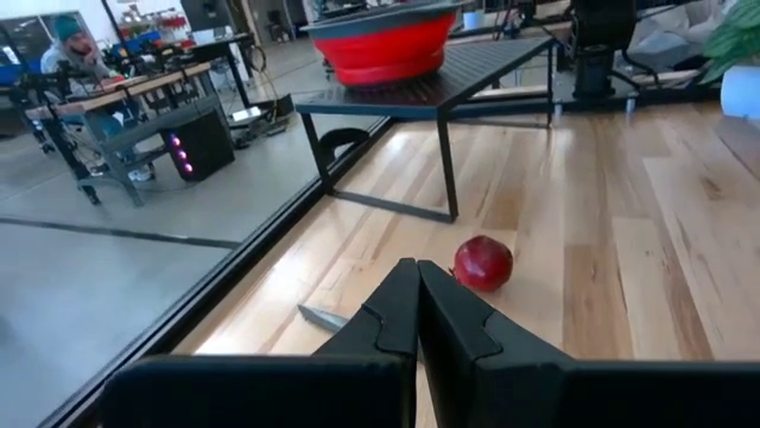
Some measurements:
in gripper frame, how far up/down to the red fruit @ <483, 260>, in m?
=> It's 0.084 meters down.
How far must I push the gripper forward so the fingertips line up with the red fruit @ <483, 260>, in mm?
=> Roughly 185 millimeters.
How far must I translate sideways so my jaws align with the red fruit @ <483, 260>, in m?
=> 0.071 meters right, approximately.
